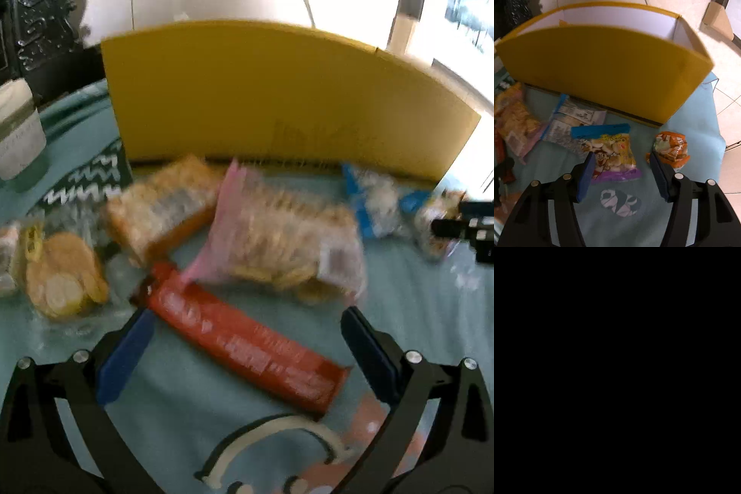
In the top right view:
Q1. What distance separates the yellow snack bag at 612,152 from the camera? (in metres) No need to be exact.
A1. 0.12

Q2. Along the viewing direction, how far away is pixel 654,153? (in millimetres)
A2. 104

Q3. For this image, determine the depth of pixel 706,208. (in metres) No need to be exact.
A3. 0.04

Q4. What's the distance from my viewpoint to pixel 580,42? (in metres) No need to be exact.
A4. 0.07

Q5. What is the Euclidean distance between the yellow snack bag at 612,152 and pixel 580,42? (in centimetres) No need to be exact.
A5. 11

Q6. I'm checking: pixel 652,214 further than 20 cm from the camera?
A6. no

